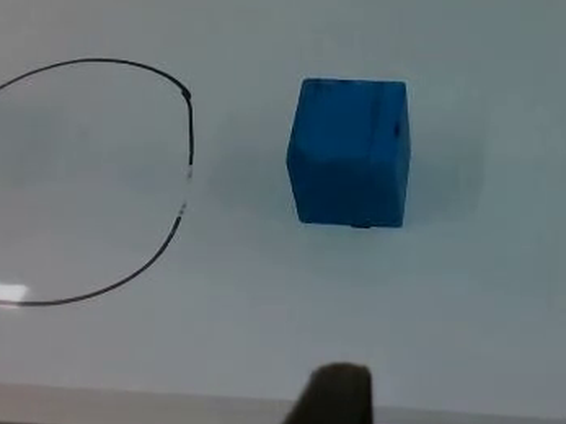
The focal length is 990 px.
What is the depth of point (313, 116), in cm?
44.7
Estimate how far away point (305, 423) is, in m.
0.101
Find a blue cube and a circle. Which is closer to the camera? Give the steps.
Blue cube: at (348, 154), depth ≈ 43.2 cm
Circle: at (44, 199), depth ≈ 49.0 cm
Comparison: 43.2 < 49.0
Closer: blue cube
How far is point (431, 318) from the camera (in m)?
0.436
